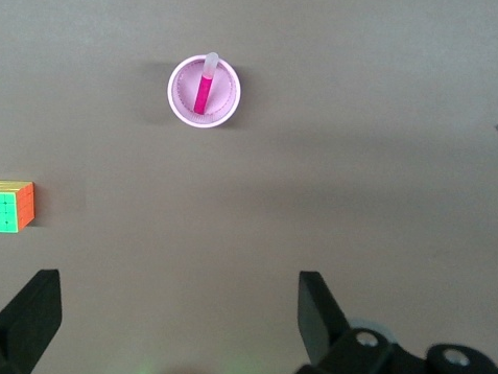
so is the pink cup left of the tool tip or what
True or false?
False.
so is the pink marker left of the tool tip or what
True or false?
False.
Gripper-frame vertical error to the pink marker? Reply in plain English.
5.2 in up.
